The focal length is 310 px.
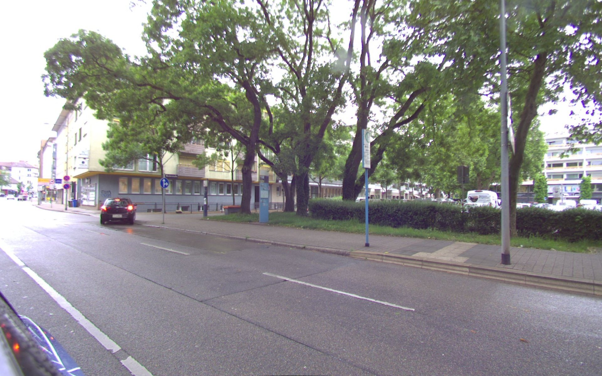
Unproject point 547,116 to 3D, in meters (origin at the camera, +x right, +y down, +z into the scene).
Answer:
(12.95, -3.52, 16.10)

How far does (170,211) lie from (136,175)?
6.77 metres

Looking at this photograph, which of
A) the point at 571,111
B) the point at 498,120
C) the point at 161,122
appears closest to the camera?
the point at 571,111

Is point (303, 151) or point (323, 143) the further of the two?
point (303, 151)

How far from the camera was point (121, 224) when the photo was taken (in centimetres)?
1858

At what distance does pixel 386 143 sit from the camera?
21879mm

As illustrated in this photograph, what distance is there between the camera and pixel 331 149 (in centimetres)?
1957

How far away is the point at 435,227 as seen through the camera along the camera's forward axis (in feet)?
44.0

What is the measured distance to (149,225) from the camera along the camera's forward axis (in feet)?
59.3

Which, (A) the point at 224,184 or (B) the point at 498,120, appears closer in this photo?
(B) the point at 498,120

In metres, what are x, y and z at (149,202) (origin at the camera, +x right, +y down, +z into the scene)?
(-16.90, 1.75, 35.92)

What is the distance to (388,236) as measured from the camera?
1150 centimetres

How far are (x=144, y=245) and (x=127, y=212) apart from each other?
864 centimetres

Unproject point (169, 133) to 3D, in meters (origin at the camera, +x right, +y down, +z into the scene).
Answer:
(-10.17, -4.15, 25.01)

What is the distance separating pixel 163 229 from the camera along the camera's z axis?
1590 cm

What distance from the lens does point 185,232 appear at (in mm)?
14447

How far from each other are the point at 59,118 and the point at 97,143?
34.1 metres

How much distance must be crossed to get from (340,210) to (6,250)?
12.8m

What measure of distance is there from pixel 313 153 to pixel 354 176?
461 centimetres

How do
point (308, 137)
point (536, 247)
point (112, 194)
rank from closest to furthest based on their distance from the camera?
point (536, 247)
point (308, 137)
point (112, 194)

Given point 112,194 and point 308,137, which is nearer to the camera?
point 308,137

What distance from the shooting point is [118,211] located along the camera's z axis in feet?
56.6

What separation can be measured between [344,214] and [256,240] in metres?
6.28
